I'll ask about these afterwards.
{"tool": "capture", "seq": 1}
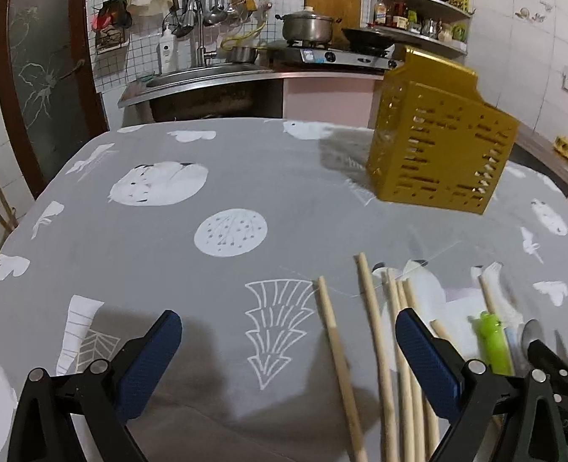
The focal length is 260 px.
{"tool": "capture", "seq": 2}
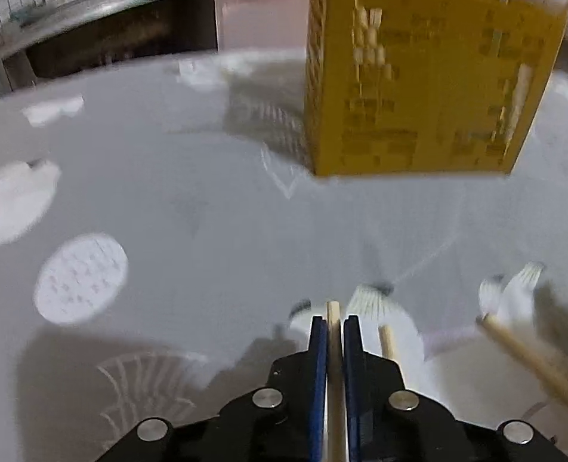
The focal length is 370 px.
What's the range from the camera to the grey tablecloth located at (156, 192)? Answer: Looks like 22.7 cm.
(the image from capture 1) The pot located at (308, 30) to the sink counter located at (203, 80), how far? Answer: It comes to 60.1 cm.
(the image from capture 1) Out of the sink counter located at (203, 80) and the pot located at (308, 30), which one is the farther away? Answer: The more distant is the pot.
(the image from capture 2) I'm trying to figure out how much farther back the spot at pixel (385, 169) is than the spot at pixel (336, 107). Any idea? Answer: 3.5 cm, approximately.
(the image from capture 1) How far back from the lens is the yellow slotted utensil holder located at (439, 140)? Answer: 21.1 cm.
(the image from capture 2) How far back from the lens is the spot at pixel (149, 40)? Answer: It's roughly 87.4 cm from the lens.
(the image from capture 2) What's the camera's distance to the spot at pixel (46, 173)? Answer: It's about 24.5 cm away.
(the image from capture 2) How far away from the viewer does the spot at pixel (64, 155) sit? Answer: The camera is 25.8 cm from the spot at pixel (64, 155).
